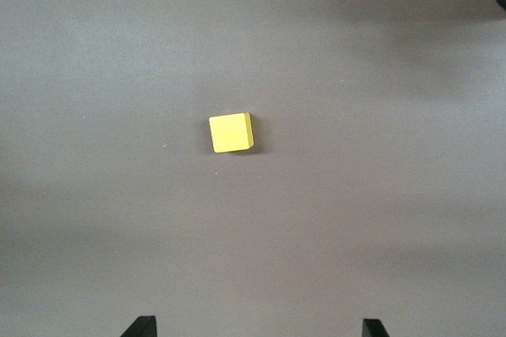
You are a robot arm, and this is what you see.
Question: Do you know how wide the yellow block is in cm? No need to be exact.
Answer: 5

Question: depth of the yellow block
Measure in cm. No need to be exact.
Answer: 48

